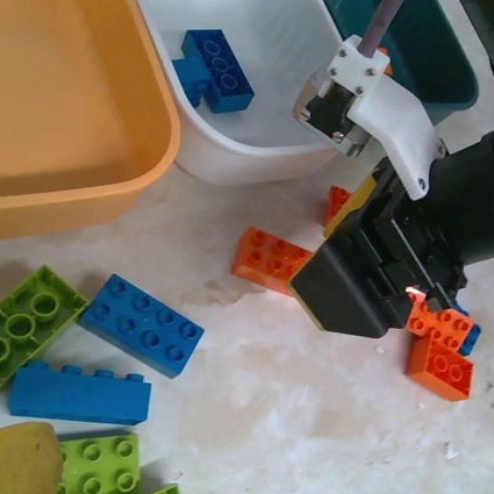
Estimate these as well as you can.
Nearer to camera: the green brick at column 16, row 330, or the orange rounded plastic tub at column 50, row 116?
green brick
